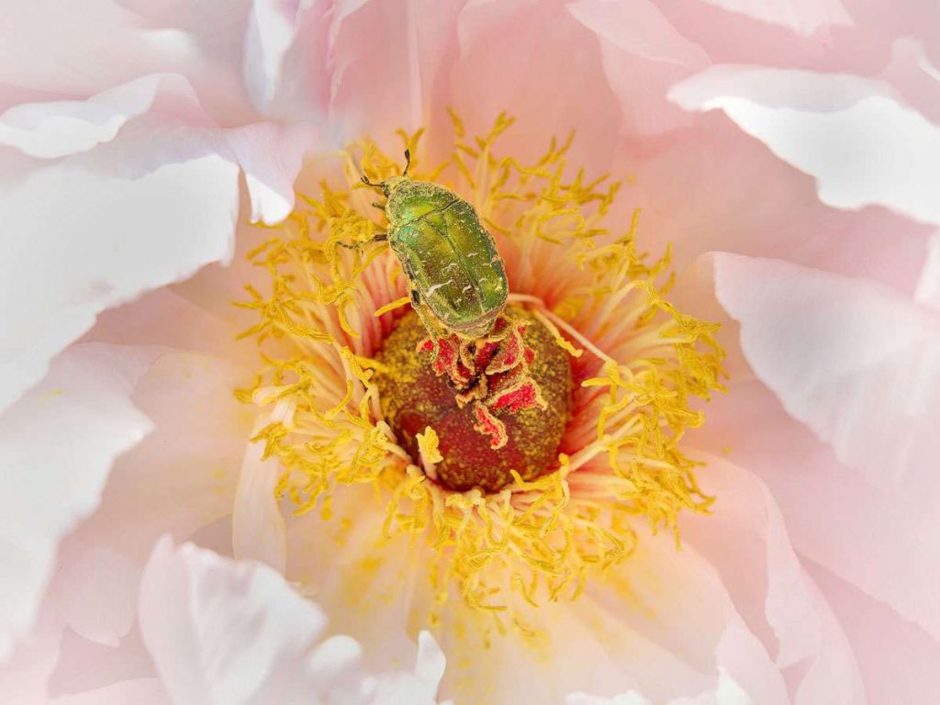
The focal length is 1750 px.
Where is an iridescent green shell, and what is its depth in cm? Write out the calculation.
Pixel: (445, 256)
Opposite edges: (402, 179), (488, 329)
Span in the image = sqrt((488 - 402)^2 + (329 - 179)^2) = 173 px
Physical span ≈ 1.7 cm
Distance = focal length * physical span / span in the image = 1750 * 1.7 / 173 = 17.2 cm
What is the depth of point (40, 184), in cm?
15.5
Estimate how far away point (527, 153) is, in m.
0.198
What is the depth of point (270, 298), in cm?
18.7
